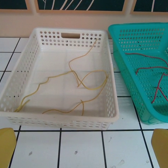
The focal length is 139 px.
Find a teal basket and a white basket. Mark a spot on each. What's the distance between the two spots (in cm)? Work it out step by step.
Teal basket: at (134, 34), depth ≈ 48.5 cm
White basket: at (54, 120), depth ≈ 28.5 cm
Gap across the image ≈ 34.9 cm
Depth gap = 48.5 - 28.5 = 20.0 cm
Straight-line distance = √(gap across the image² + depth gap²) = √(34.9² + 20.0²) = 40.2 cm
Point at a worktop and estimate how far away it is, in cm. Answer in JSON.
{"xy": [5, 56], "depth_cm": 50.1}
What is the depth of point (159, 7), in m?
0.508
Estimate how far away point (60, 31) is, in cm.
48.3
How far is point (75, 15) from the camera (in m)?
0.521
